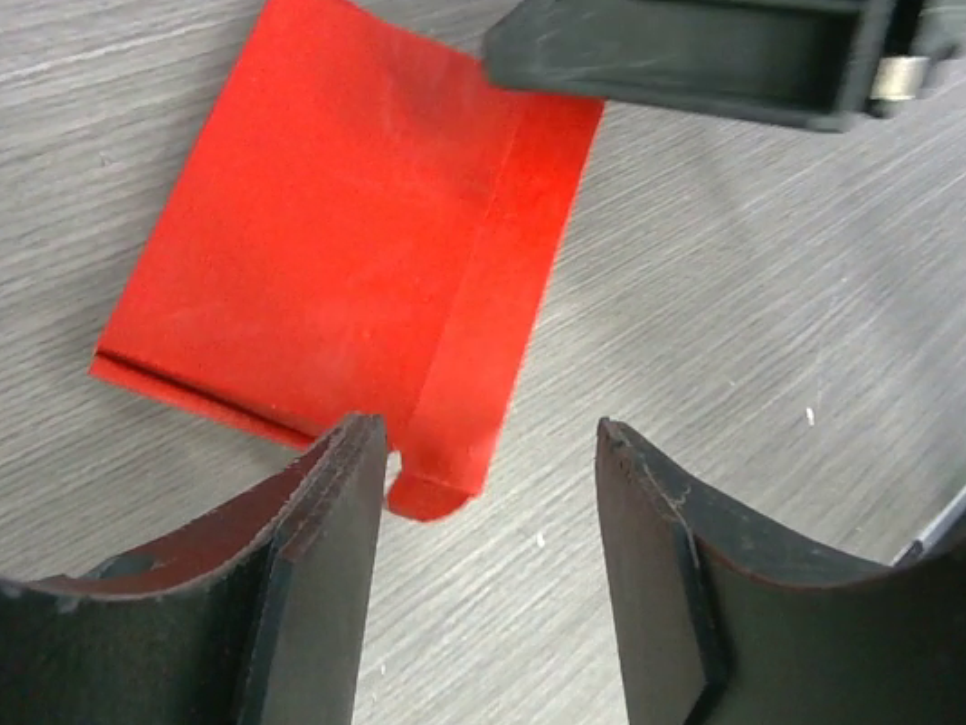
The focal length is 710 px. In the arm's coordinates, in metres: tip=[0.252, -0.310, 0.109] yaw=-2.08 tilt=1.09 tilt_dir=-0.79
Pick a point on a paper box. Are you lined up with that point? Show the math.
Paper box: pixel (350, 225)
Spot straight below the gripper: (412, 435)
Gap right in the image ~ -0.016 m
Gap up in the image ~ 0.056 m
Image right, in the arm's axes = (cos(yaw), sin(yaw)) = (cos(-2.08), sin(-2.08)) = (-0.487, -0.873)
Image up, in the arm's axes = (-sin(yaw), cos(yaw)) = (0.873, -0.487)
Move = gap right * image right + gap up * image up = -0.016 * (-0.487, -0.873) + 0.056 * (0.873, -0.487) = (0.057, -0.013) m
Target = tip + move = (0.252, -0.310) + (0.057, -0.013) = (0.309, -0.323) m
Distance to move = sqrt(0.057**2 + (-0.013)**2) = 0.058 m
Lined up (within 0.02 m)? 0.058 >= 0.02, so no
